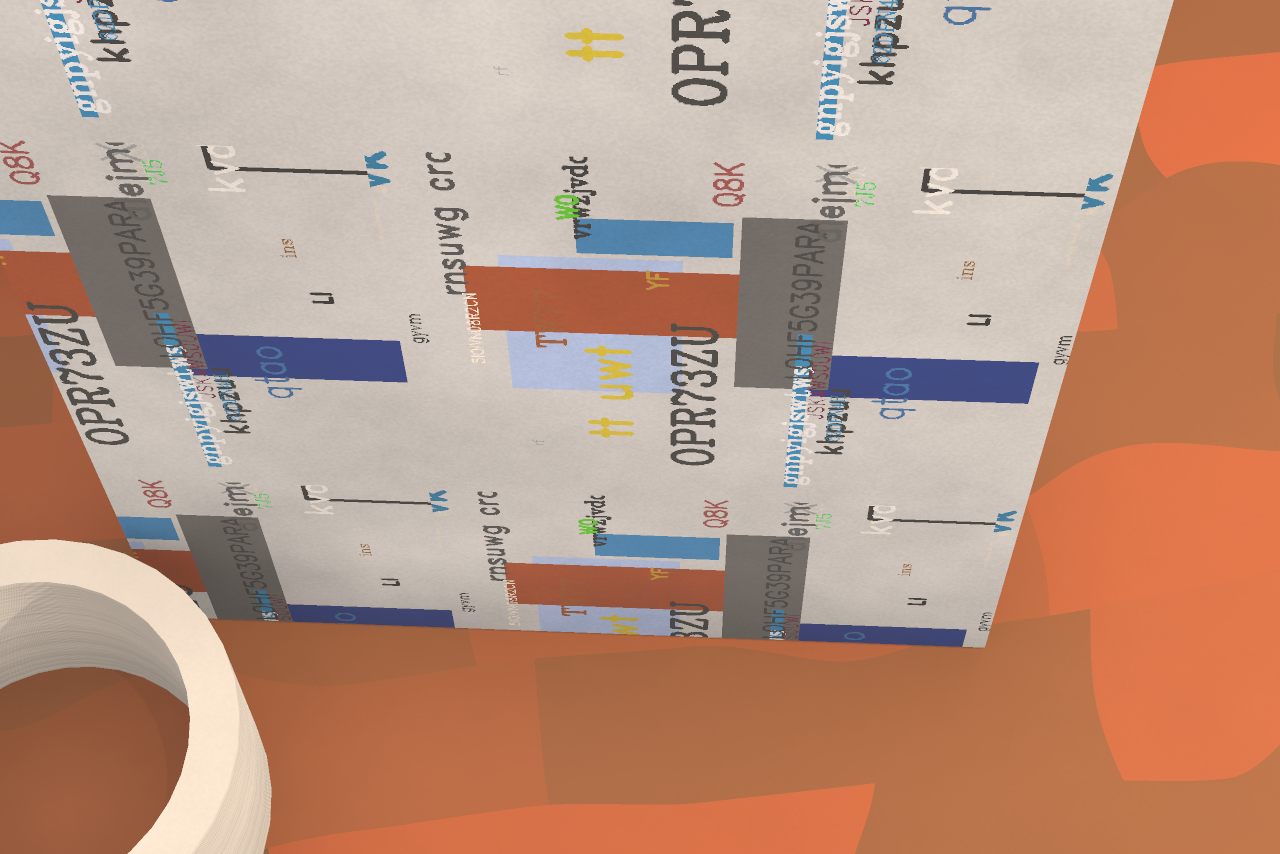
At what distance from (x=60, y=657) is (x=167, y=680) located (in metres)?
0.03

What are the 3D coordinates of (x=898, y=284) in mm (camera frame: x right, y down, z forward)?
(48, -26, 427)

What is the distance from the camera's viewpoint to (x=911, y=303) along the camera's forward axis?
1.419 feet

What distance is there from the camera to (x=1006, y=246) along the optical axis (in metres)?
0.41

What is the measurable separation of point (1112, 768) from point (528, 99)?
0.828ft

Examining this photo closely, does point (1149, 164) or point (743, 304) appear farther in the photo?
point (1149, 164)

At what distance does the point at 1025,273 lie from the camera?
0.42 meters

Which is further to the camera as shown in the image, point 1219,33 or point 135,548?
point 1219,33

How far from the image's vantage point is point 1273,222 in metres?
0.63

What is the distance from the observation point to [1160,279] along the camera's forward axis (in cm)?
61.9

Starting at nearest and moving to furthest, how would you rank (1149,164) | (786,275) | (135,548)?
(786,275) < (135,548) < (1149,164)

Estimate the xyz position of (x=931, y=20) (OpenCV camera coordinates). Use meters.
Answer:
(0.046, -0.064, 0.361)

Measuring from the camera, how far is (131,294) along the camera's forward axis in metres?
0.44

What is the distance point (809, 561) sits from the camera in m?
0.53

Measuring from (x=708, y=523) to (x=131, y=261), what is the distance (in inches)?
5.80

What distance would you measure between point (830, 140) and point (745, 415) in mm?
95

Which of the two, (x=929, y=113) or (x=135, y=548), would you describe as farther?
(x=135, y=548)

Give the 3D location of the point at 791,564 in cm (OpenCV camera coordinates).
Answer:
(3.5, 3.2, 53.1)

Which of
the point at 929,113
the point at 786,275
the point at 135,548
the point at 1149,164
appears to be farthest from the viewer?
the point at 1149,164

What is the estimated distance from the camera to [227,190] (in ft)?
1.35

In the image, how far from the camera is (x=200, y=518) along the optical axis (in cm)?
52.4

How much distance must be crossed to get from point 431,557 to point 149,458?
0.236 feet

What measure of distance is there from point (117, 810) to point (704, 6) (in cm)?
27.9
